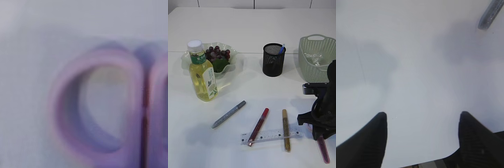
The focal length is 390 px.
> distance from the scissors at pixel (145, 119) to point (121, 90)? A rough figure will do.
distance from the scissors at pixel (145, 119) to point (121, 90) is roughly 0.01 m
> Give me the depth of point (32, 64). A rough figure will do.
Point (32, 64) appears at a camera distance of 0.11 m.
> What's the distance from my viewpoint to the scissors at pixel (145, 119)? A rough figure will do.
The scissors at pixel (145, 119) has a depth from the camera of 0.11 m.
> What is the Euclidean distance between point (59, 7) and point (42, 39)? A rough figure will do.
The distance separating point (59, 7) and point (42, 39) is roughly 0.01 m.
